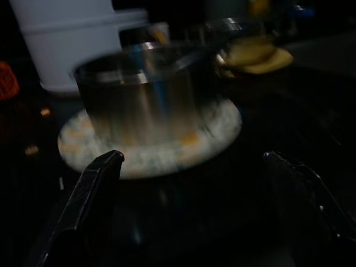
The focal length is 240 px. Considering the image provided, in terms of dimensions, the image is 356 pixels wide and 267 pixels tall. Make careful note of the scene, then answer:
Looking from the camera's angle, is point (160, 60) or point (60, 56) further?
point (60, 56)

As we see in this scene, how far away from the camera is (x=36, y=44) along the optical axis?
400 millimetres

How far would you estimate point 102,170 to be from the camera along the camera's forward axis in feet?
0.28

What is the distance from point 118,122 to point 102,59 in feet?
0.36

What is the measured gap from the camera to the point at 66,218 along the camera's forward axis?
0.214 feet

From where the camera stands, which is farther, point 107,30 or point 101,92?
point 107,30

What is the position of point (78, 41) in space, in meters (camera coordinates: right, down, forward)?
(-0.160, -0.149, 0.385)

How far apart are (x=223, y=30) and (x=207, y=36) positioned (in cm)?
2.8

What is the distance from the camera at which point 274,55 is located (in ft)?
1.45

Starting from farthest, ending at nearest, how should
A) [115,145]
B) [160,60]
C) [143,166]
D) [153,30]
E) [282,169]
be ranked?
[153,30], [160,60], [115,145], [143,166], [282,169]

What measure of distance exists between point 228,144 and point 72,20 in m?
0.32

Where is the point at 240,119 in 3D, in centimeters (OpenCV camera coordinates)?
(7.1, -1.6, 27.4)

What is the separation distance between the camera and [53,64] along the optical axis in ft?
1.34

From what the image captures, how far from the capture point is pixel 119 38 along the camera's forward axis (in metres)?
0.41

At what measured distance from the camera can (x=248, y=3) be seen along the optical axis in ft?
2.22

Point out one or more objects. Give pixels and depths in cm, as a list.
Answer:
- steel pot [143,91]: 20.6 cm

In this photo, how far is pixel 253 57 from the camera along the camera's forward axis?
0.43 meters

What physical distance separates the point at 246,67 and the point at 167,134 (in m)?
0.26
